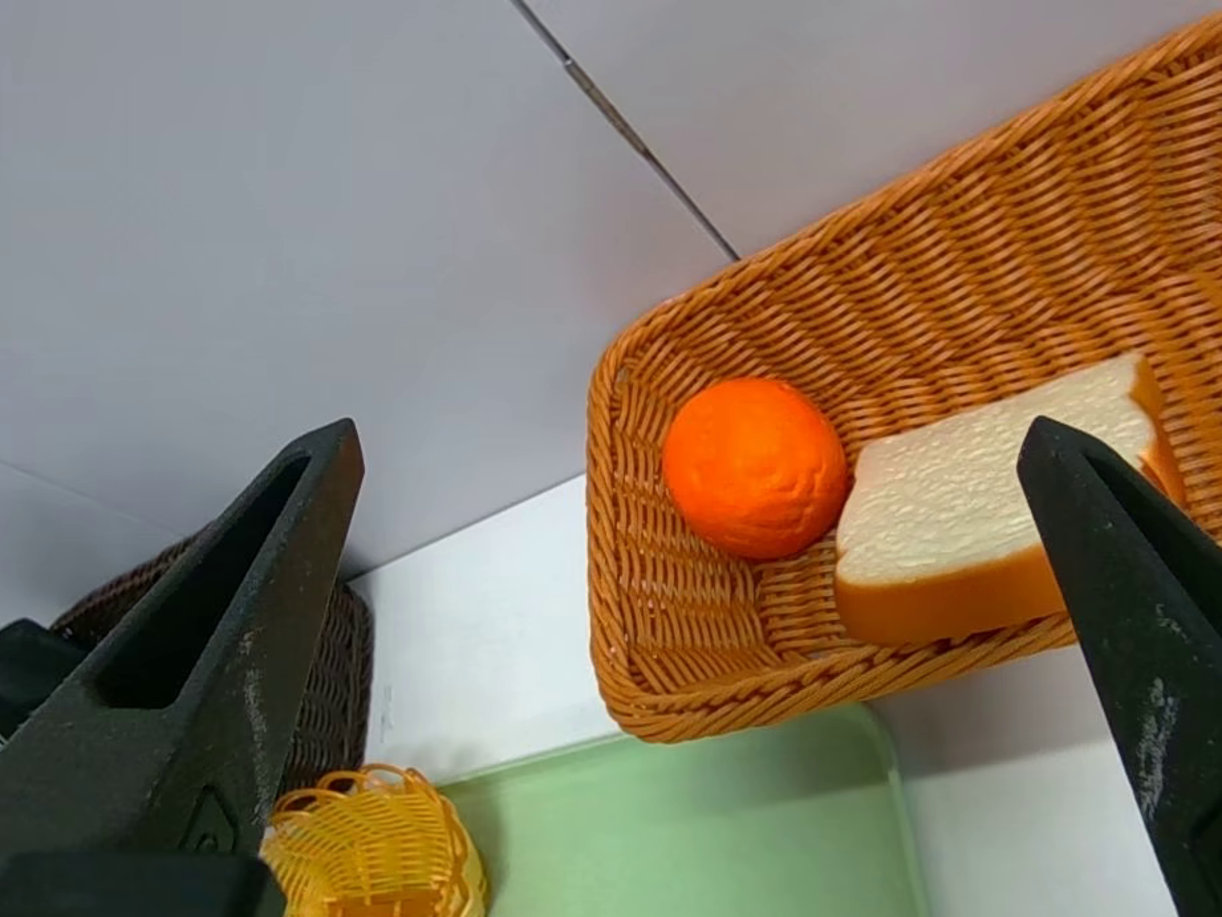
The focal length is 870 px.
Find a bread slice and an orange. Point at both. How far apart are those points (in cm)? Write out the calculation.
Bread slice: at (945, 575), depth ~ 24.2 cm
Orange: at (750, 455), depth ~ 33.9 cm
Gap across the image ~ 5.4 cm
Depth gap = 33.9 - 24.2 = 9.7 cm
Straight-line distance = sqrt(gap across the image**2 + depth gap**2) = sqrt(5.4**2 + 9.7**2) = 11.1 cm
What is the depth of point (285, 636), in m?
0.10
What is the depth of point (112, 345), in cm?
41.7
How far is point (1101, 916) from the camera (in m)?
0.28
